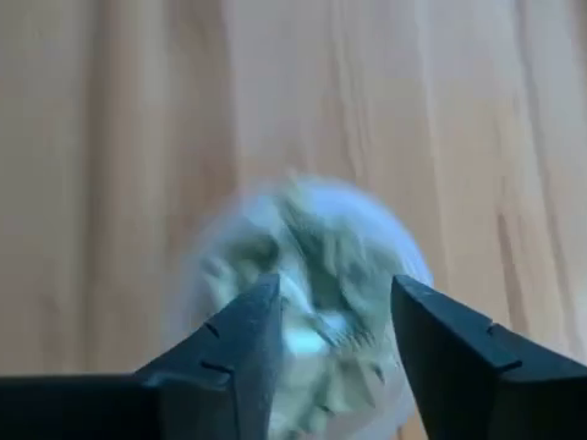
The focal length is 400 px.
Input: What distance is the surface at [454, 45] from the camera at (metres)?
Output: Close to 0.280 metres.
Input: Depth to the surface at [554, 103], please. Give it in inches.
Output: It's roughly 11.4 inches from the lens.
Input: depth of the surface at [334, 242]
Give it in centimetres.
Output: Estimated at 15.5 centimetres.
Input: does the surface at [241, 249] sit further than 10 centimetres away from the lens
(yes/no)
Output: yes
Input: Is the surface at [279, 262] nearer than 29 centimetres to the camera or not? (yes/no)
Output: yes
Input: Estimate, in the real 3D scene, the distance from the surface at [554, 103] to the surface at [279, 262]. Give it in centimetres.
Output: Around 26.6 centimetres.
